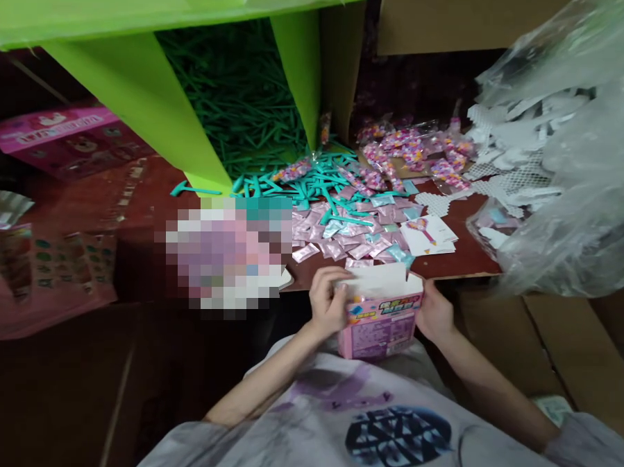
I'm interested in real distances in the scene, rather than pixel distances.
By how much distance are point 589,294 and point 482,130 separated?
1.588 feet

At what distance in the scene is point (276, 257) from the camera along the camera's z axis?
46.3 centimetres

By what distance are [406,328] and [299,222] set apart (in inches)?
13.13

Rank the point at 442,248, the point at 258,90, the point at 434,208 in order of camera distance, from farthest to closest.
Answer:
the point at 258,90, the point at 434,208, the point at 442,248

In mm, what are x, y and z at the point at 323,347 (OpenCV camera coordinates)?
(25, 298, 444)

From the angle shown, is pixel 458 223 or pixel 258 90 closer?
pixel 458 223

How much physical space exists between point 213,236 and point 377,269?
340mm

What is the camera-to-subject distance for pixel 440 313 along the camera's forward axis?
0.309 metres

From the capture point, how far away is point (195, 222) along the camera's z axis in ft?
1.601

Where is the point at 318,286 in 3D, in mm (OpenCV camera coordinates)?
(11, 97, 311)

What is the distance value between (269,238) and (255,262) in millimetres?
70

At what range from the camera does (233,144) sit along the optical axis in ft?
1.963

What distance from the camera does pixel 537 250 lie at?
1.133ft

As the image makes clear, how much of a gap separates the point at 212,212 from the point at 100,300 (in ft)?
0.861

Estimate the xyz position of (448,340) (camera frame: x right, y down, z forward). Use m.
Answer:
(0.197, 0.204, 0.304)

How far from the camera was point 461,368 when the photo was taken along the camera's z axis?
295 mm

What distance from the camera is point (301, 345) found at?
0.309 meters

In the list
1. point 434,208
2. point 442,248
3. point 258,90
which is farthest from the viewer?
point 258,90

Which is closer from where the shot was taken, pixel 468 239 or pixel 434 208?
pixel 468 239

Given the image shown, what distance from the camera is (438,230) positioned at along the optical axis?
44.6 cm

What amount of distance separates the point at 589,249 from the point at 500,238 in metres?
0.151

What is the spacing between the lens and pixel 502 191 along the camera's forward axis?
1.619 feet

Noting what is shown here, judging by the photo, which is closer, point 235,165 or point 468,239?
point 468,239
